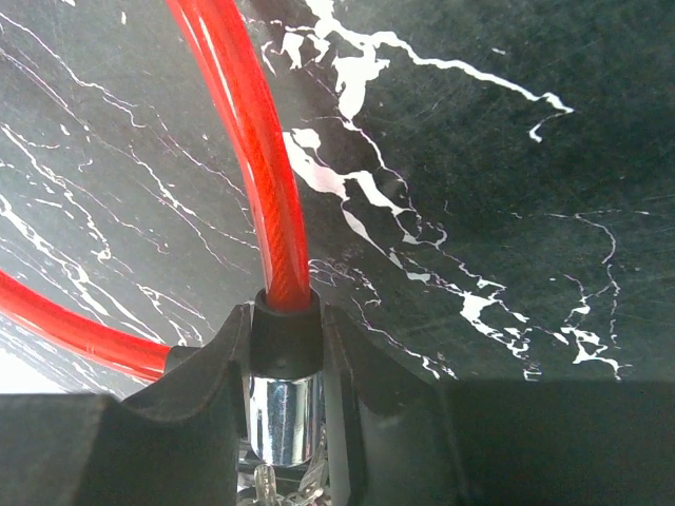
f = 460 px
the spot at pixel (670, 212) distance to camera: 11 centimeters
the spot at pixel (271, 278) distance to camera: 13 centimeters
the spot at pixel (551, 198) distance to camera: 12 centimeters
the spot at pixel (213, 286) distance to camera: 21 centimeters
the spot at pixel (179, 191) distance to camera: 17 centimeters
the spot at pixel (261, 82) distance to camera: 11 centimeters
